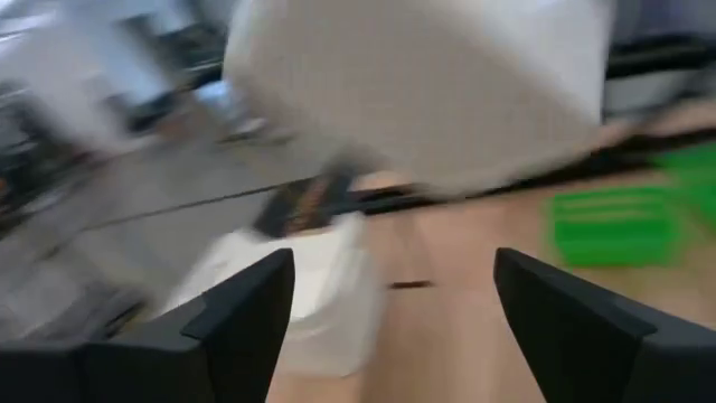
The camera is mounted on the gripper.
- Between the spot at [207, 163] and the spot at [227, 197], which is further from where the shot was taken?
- the spot at [207, 163]
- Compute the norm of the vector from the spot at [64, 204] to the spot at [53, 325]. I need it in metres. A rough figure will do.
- about 2.3 m
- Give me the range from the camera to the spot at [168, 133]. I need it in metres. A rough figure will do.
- about 4.6 m
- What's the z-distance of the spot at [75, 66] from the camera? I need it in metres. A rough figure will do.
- about 4.0 m
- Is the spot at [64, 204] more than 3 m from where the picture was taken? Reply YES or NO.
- YES
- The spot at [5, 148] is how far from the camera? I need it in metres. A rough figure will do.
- about 3.8 m
